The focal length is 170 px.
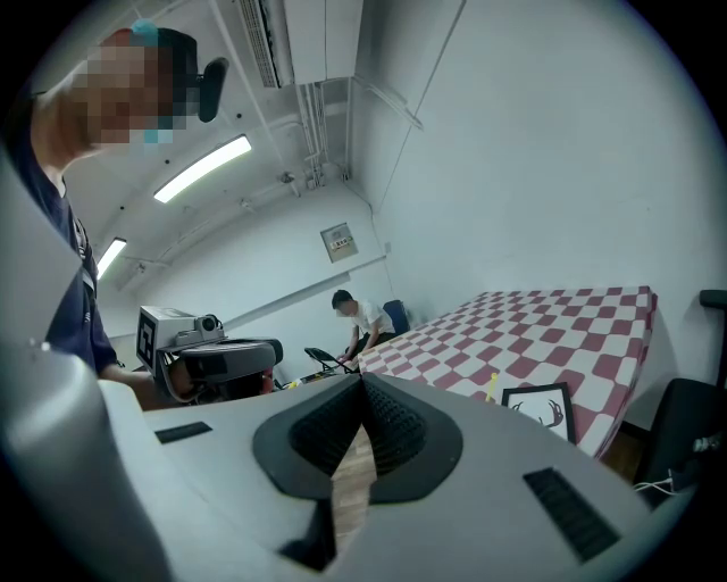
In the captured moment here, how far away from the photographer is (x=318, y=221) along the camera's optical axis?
2.71m

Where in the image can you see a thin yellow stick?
(492, 385)

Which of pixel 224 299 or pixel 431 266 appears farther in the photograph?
pixel 224 299

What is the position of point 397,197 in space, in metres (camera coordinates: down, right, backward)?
(-1.031, 0.378, -1.767)

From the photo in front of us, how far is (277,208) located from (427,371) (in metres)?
3.17

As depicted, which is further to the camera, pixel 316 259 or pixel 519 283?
pixel 316 259

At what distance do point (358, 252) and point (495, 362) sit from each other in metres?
2.54

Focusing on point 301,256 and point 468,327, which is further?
point 301,256

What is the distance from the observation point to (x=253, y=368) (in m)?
0.13

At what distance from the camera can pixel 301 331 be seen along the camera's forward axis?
9.021 ft

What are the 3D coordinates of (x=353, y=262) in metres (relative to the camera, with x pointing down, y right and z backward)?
(-0.446, -0.153, -2.774)

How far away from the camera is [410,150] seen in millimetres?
1177

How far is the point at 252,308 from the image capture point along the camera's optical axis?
102.40 inches

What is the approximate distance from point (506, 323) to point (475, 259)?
0.64 metres

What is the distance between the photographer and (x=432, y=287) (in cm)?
189.2

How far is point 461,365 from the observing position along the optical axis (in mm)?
507

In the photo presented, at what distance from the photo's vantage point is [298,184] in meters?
2.48

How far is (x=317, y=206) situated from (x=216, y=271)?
215.3 cm
